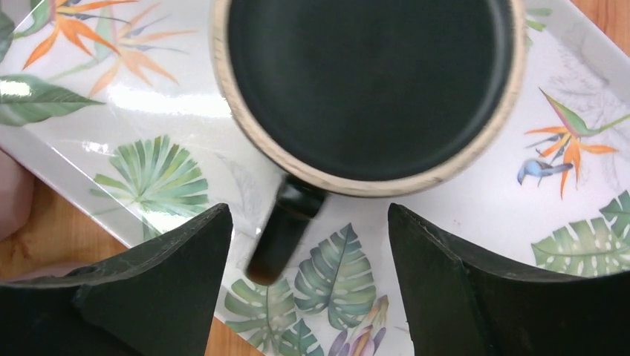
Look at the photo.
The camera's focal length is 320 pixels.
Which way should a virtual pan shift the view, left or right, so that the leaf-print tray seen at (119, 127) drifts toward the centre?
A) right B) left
B) left

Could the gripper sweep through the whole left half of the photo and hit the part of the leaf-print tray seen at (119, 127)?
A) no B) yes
B) yes

